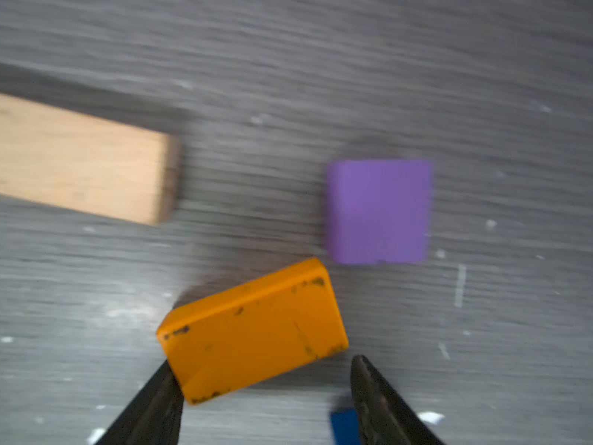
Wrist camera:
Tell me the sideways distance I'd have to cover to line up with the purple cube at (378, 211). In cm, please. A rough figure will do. Right: 3 cm.
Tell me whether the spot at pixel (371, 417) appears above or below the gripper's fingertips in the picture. Below.
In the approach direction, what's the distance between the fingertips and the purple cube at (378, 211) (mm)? Approx. 8 mm.
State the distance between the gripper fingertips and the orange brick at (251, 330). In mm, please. Approx. 27 mm.
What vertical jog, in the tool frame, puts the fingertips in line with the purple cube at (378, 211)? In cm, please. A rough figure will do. Up: 6 cm.
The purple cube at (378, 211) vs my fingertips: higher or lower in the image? Higher.
